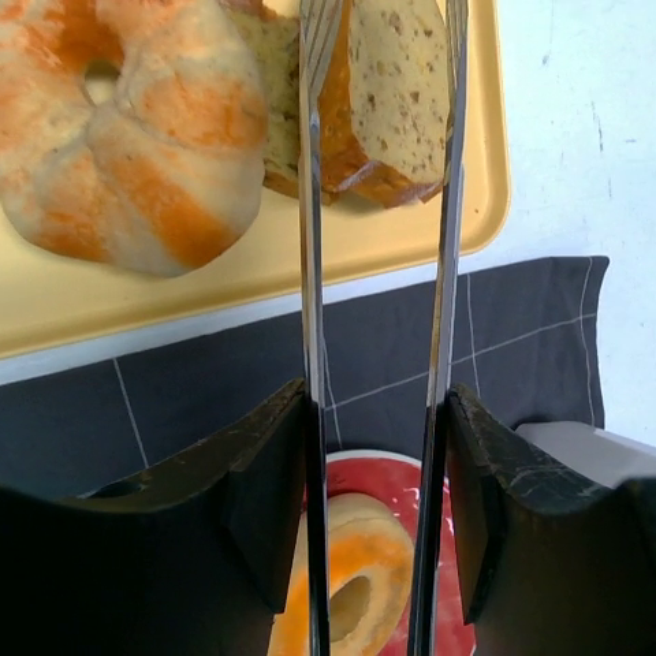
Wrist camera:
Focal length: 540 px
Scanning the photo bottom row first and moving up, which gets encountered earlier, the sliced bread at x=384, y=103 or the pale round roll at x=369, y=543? The pale round roll.
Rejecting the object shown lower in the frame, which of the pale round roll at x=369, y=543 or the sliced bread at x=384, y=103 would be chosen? The sliced bread.
